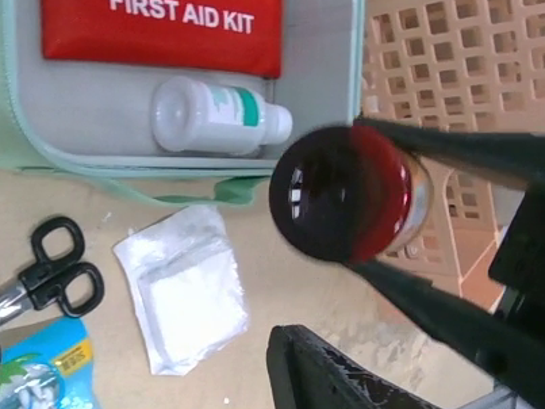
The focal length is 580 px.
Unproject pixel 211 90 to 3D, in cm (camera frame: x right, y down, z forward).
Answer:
(-3.8, -6.9, 35.5)

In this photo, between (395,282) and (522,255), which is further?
(522,255)

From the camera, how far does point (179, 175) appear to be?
0.300 metres

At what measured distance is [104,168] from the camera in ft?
0.857

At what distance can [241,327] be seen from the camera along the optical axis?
438mm

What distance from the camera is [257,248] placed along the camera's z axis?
1.534ft

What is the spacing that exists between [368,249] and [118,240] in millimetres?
221

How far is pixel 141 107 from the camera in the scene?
0.364 meters

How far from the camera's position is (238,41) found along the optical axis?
1.311 ft

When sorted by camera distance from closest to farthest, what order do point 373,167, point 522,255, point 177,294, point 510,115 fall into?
point 373,167
point 522,255
point 177,294
point 510,115

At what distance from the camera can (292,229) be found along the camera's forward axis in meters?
0.194

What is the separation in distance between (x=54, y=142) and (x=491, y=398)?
2.419ft

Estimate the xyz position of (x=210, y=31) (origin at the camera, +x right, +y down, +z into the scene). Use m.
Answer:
(-0.042, -0.111, 0.381)

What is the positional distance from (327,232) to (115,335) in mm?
228

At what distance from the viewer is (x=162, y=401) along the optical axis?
40.0cm

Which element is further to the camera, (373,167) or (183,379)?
(183,379)

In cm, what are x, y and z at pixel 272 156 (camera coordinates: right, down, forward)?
(-0.2, -3.4, 42.3)

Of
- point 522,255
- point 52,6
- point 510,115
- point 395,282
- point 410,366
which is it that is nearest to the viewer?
point 395,282

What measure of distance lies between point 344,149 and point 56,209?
0.208 meters

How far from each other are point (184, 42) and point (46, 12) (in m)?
0.090

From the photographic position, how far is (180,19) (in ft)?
1.191

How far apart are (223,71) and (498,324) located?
0.867 feet

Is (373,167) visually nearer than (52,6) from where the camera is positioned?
Yes
